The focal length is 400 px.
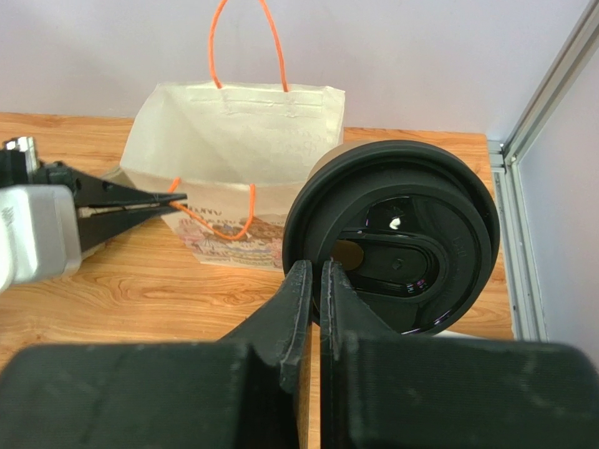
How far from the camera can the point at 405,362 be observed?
0.107 ft

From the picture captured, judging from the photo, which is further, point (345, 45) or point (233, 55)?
point (233, 55)

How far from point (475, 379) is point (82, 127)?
89.6 centimetres

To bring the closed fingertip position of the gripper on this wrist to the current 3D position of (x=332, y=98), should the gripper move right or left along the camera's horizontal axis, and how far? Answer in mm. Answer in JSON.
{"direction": "right", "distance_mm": 33}

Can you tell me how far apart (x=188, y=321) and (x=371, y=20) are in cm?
50.4

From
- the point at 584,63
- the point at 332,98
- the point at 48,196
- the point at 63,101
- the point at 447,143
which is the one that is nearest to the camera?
the point at 48,196

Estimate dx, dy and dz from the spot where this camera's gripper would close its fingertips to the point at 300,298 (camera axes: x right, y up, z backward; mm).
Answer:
(-5, -2, 46)

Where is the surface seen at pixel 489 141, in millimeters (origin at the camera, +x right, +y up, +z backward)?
(353, 155, -729)

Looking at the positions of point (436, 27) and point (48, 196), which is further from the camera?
point (436, 27)

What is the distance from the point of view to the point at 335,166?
0.146m

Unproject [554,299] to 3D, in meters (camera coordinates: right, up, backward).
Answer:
(0.388, -0.113, -0.592)

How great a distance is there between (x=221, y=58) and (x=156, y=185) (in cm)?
31.4

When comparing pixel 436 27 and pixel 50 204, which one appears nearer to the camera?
pixel 50 204

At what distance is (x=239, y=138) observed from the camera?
53.2 centimetres

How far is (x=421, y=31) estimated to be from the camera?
55.7cm

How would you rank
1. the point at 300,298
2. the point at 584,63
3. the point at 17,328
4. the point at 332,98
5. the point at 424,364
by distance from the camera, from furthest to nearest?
the point at 17,328 → the point at 584,63 → the point at 332,98 → the point at 300,298 → the point at 424,364

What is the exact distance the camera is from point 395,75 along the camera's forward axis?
631 mm

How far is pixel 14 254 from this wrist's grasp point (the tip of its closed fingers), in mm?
158

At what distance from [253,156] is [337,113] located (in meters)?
0.147

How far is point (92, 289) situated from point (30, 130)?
0.385 metres

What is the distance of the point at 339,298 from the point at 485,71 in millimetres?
625

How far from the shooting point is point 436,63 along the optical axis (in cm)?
60.3

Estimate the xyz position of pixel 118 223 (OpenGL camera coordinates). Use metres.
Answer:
(-0.120, 0.001, -0.271)

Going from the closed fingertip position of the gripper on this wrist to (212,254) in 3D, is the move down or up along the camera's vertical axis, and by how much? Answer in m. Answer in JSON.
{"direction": "down", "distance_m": 0.027}

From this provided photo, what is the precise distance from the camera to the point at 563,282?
1.880ft

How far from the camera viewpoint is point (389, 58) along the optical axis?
0.604 metres

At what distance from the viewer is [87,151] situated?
761 millimetres
